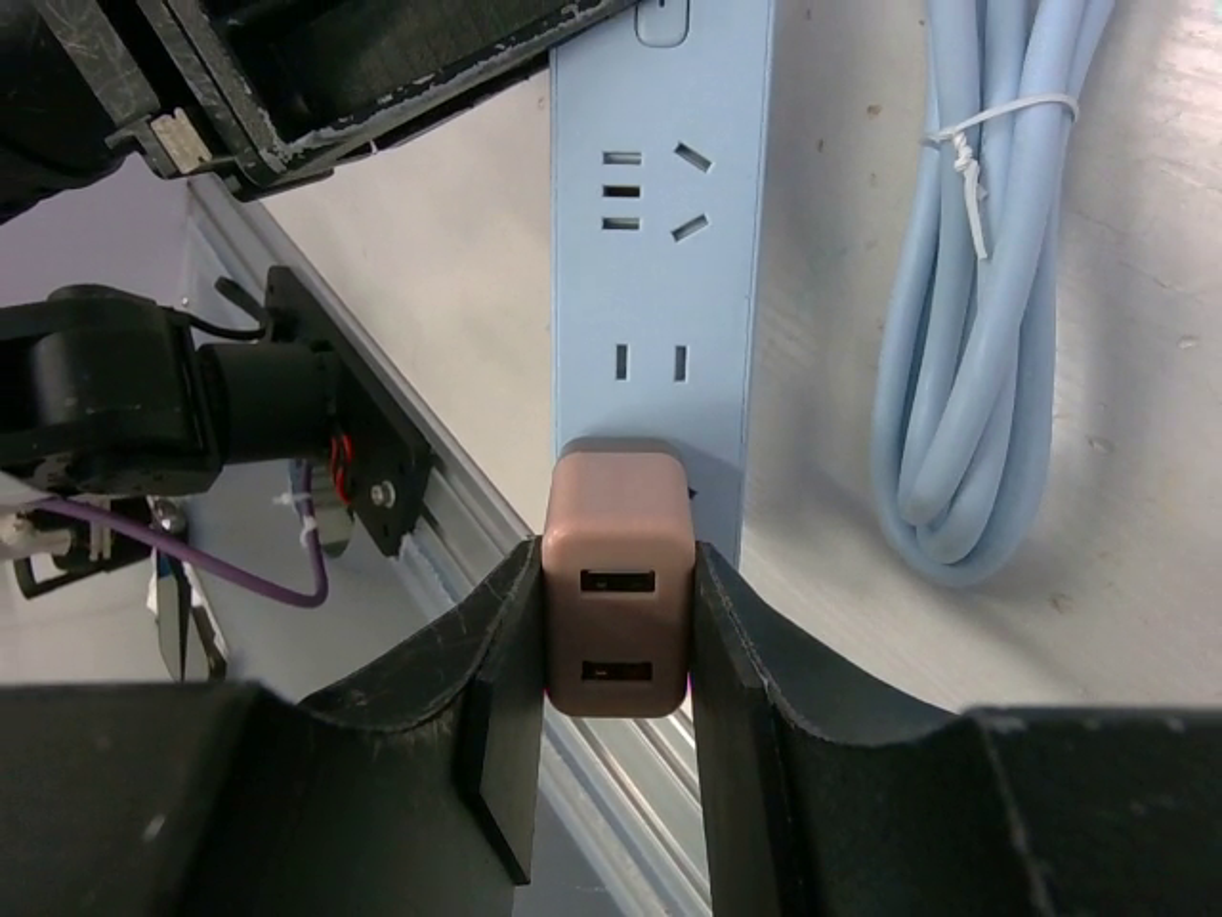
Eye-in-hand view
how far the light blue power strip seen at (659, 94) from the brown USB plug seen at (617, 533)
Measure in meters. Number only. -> 0.086
